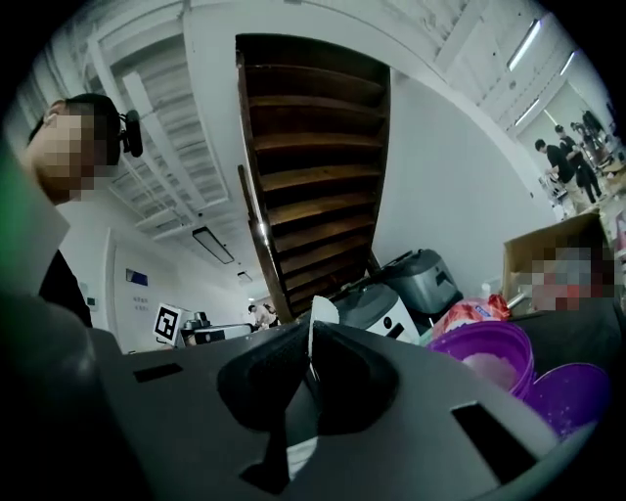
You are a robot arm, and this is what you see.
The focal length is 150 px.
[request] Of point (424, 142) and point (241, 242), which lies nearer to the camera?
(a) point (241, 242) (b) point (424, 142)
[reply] b
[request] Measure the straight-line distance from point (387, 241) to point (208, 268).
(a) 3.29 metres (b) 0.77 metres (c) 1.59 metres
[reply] a
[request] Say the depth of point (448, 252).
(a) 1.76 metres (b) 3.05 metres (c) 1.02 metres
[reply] c
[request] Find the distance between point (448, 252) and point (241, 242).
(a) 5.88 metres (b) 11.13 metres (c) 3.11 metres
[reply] c
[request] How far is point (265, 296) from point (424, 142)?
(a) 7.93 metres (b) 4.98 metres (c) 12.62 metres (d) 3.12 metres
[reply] b
